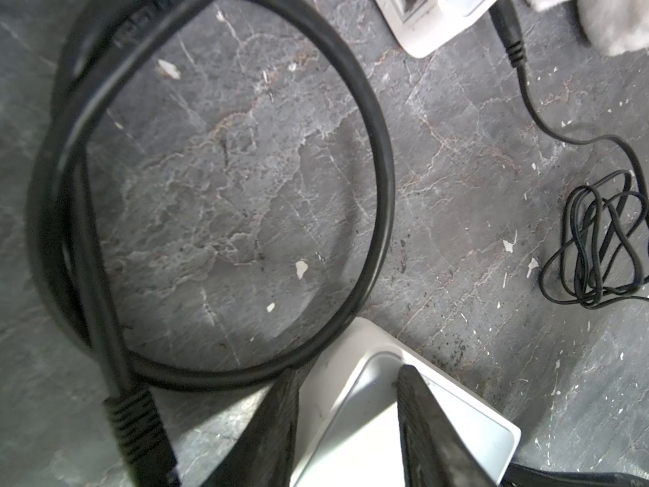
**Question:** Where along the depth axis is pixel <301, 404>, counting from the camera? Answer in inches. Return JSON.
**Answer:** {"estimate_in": 4.0}

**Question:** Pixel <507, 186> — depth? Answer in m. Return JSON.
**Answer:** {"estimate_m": 0.130}

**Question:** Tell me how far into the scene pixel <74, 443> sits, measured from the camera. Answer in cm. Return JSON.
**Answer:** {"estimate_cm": 8.8}

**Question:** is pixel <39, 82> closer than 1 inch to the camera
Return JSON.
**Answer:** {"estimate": false}

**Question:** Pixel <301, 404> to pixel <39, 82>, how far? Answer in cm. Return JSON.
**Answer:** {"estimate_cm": 11.5}

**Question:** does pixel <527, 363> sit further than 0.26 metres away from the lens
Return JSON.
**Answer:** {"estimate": false}

